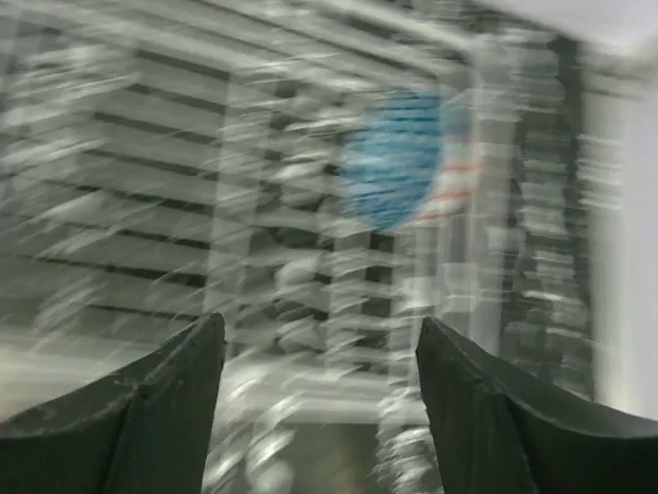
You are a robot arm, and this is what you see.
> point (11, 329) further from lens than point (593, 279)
nope
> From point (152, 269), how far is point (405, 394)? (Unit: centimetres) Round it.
roughly 26 cm
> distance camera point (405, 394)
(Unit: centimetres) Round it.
roughly 45 cm
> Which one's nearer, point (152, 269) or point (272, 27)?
point (152, 269)
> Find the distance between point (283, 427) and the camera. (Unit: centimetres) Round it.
roughly 42 cm
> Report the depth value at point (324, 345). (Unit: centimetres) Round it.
roughly 44 cm
